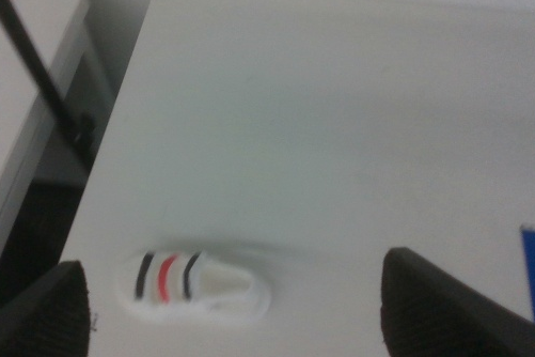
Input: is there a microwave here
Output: no
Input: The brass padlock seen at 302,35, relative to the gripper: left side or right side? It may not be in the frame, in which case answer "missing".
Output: missing
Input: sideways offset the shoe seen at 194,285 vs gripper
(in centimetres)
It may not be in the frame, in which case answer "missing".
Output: left by 2.6cm
